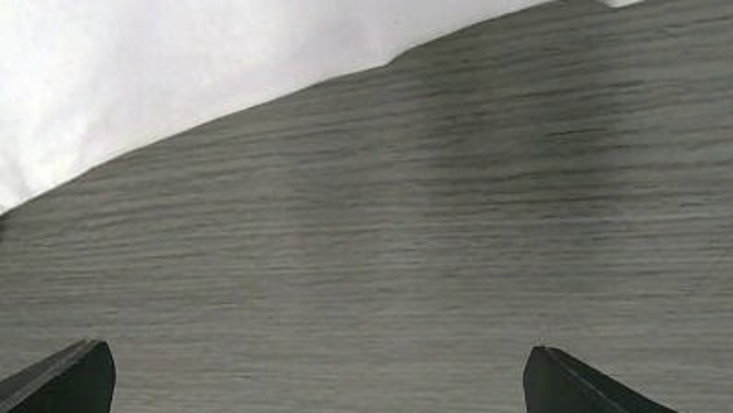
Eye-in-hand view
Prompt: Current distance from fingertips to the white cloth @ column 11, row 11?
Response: 18.3 centimetres from the fingertips.

